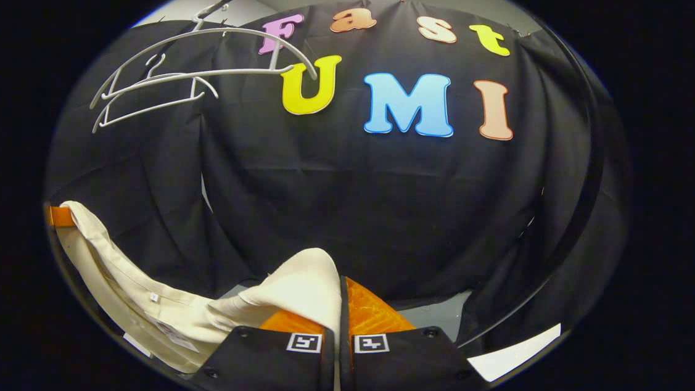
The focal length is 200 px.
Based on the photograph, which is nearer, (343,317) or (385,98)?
(343,317)

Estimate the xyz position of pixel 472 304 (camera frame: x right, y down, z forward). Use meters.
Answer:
(0.812, 0.788, 0.887)

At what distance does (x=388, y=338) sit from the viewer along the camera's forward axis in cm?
6.1

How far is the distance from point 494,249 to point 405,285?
54.2 centimetres

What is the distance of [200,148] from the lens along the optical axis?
33.12 inches

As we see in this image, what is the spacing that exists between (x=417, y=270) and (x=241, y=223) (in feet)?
3.291

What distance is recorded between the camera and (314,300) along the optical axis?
9.4 centimetres

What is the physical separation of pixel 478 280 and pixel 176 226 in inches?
69.41

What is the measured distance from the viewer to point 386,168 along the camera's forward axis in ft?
2.505

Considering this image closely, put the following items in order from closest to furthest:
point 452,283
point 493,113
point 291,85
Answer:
1. point 493,113
2. point 291,85
3. point 452,283

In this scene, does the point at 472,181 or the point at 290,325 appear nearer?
the point at 290,325

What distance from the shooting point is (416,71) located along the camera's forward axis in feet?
1.987

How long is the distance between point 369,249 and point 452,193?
18.86 inches

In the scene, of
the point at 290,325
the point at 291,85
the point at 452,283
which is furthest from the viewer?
the point at 452,283

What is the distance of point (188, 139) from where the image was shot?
747 mm

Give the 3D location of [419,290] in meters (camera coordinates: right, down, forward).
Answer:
(0.428, 0.634, 0.981)

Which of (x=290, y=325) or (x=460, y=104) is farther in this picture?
(x=460, y=104)

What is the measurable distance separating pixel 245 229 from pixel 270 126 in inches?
25.95

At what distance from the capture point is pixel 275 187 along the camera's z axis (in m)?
0.901

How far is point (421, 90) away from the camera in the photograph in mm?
626

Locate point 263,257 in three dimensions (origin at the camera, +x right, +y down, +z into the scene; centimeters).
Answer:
(-51.4, 43.3, 107.3)

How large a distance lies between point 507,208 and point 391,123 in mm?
686

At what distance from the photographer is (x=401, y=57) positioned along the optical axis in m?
0.596
